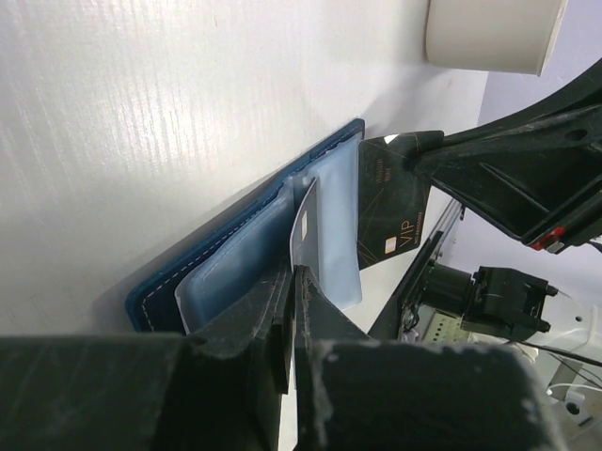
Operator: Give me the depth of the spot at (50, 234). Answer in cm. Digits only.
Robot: 8.3
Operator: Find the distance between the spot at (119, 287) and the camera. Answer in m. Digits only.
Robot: 0.103
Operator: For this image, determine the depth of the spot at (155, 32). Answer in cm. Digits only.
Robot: 9.1
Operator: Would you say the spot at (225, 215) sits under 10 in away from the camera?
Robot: Yes
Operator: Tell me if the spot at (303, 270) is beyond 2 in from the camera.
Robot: Yes
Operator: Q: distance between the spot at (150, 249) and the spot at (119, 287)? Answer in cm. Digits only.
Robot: 1.4
